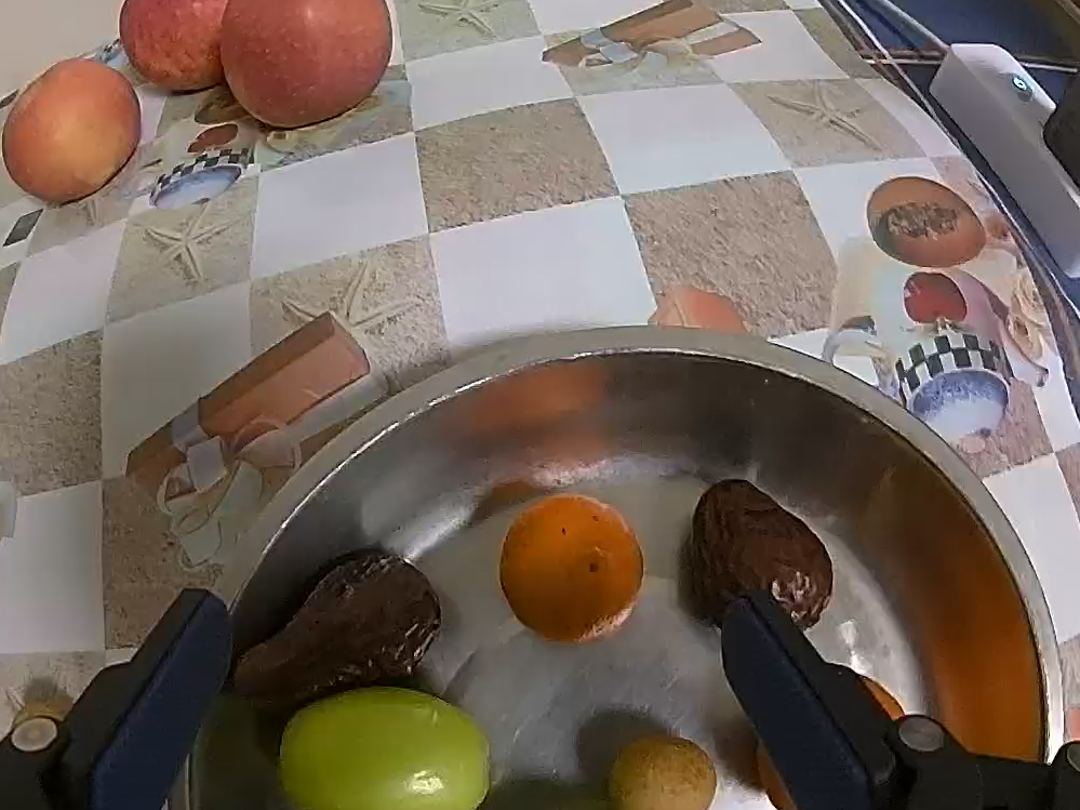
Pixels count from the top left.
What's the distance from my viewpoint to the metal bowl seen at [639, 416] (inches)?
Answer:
About 6.9 in.
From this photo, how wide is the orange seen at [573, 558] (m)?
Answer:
roughly 0.034 m
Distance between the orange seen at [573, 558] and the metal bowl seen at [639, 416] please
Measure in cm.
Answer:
Looks like 4.6 cm.
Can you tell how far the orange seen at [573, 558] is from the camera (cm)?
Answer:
The camera is 15.2 cm from the orange seen at [573, 558].
